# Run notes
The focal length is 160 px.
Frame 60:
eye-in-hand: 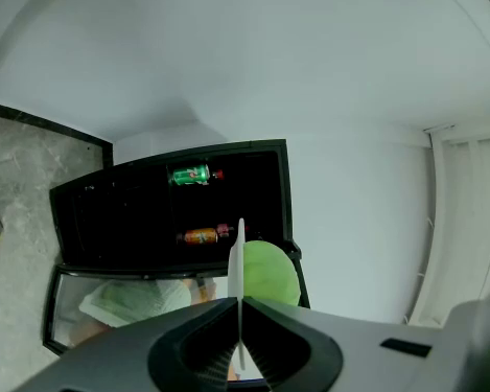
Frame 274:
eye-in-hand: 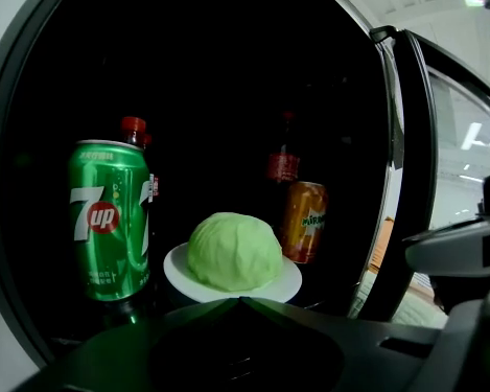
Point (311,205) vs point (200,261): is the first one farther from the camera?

yep

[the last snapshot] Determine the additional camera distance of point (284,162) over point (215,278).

That's about 119 mm.

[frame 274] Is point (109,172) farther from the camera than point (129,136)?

nope

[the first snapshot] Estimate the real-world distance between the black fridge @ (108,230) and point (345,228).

Just about 1354 mm.

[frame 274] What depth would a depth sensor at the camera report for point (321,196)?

205 mm, roughly.

